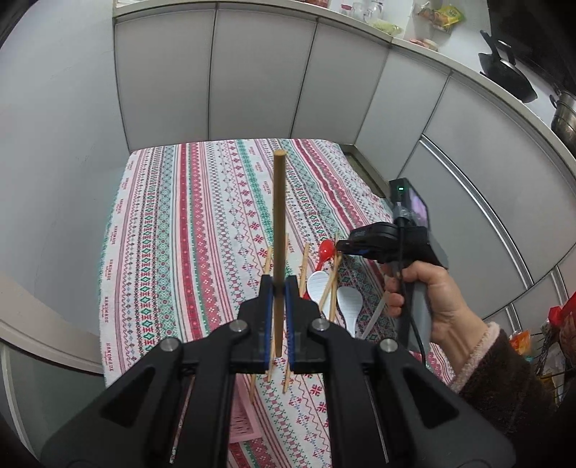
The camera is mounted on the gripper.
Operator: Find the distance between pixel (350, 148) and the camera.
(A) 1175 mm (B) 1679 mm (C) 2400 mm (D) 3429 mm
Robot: (A) 1175 mm
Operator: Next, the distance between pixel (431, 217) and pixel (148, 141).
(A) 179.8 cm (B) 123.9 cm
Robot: (B) 123.9 cm
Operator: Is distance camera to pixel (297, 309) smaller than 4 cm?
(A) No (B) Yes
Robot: (A) No
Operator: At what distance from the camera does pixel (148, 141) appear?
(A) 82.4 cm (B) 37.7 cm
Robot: (A) 82.4 cm
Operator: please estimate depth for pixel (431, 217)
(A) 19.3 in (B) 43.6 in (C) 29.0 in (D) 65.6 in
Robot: (C) 29.0 in
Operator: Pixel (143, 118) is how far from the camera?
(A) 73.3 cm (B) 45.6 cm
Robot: (A) 73.3 cm
